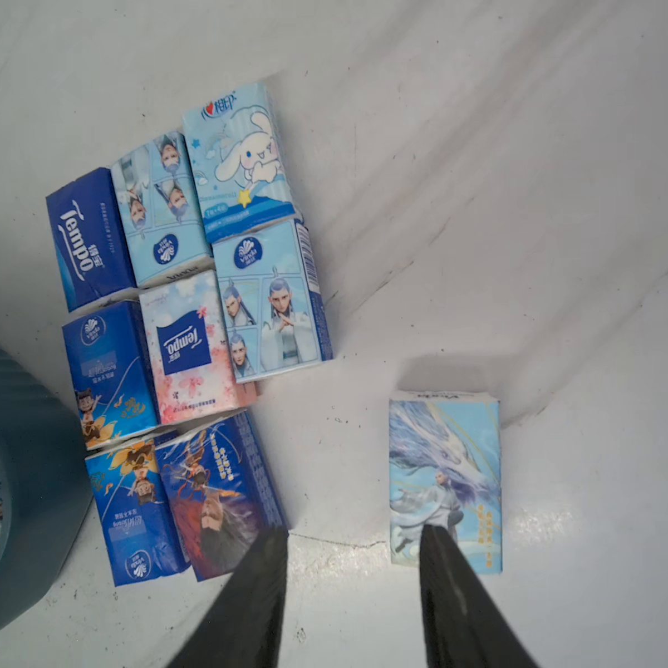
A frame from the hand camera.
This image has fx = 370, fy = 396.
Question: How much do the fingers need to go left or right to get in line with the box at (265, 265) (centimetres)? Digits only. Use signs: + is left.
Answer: +4.7

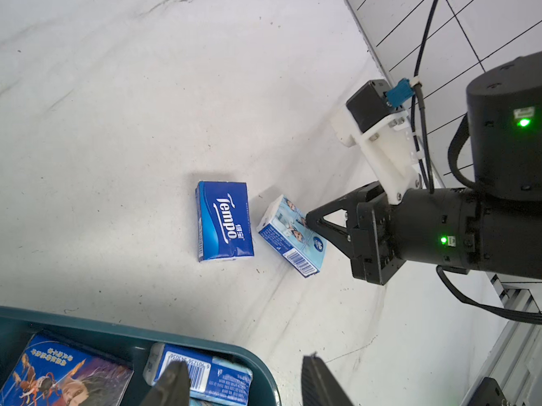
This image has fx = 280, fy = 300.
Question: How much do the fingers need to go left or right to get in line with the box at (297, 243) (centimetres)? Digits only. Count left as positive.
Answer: -6.1

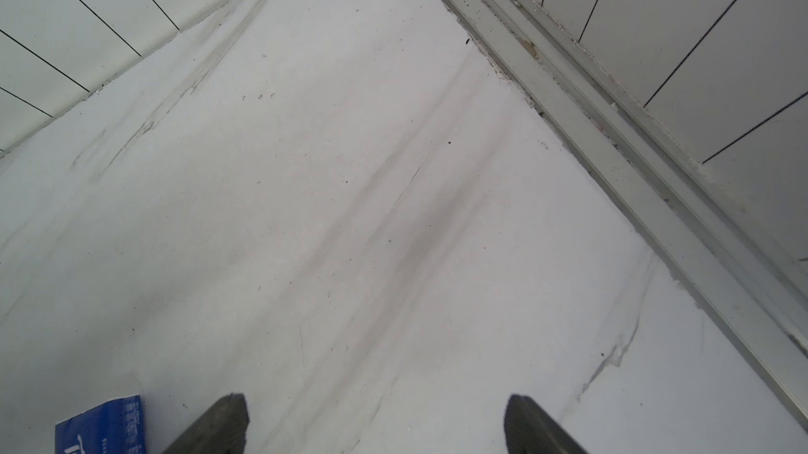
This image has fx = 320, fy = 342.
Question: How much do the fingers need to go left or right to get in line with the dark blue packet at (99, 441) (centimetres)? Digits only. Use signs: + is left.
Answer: +18.4

